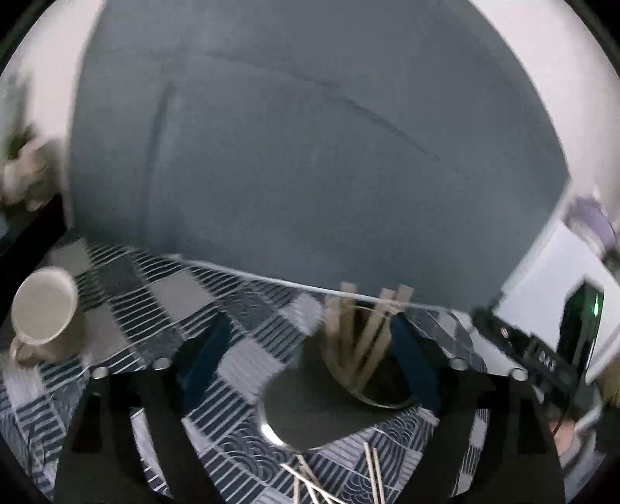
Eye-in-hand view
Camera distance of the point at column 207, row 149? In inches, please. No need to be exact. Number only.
10
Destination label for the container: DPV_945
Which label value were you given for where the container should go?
DPV_945
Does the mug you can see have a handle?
Yes, it does.
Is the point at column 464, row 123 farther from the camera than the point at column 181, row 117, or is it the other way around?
point at column 464, row 123
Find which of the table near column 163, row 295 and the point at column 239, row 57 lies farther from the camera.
table near column 163, row 295
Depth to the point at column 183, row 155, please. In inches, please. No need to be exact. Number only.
10
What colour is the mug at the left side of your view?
Off-white
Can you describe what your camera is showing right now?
My gripper is over a patterned cloth with a dark metallic container holding wooden sticks, more thin sticks lying nearby, a mug on the left and a large grey panel behind.
